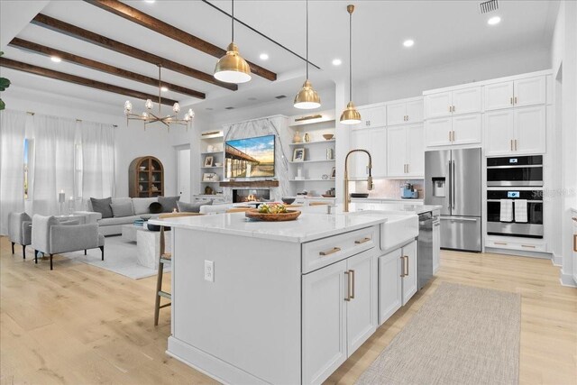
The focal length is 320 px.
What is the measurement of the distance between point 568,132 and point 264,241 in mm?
4017

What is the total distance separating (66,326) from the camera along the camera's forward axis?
2.60m

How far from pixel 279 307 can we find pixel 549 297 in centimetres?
317

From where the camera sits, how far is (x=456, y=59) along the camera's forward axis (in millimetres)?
5859

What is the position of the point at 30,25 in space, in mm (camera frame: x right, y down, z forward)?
(-3652, -2358, 4574)

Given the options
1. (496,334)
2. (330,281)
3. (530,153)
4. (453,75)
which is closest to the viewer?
(330,281)

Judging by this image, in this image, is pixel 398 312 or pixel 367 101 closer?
pixel 398 312

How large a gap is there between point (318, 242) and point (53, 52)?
6109 mm

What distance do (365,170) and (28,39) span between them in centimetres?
615

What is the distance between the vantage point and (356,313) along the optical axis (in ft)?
6.69

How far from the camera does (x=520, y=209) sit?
16.0ft

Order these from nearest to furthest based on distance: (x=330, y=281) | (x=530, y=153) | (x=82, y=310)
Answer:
(x=330, y=281), (x=82, y=310), (x=530, y=153)

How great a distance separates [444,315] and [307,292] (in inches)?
72.7

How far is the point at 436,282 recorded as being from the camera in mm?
3736

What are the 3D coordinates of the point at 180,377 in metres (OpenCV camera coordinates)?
(-0.63, 1.09, 1.91)

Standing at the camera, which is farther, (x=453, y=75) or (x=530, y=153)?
(x=453, y=75)

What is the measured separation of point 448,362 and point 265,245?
145 centimetres

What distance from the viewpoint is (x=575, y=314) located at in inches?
111

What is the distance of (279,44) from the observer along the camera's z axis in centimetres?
520

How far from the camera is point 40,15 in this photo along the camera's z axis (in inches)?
168

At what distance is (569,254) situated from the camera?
363 centimetres

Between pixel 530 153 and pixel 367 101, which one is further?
pixel 367 101

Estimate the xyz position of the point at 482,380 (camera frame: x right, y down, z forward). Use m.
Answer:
(1.13, 1.09, 1.88)
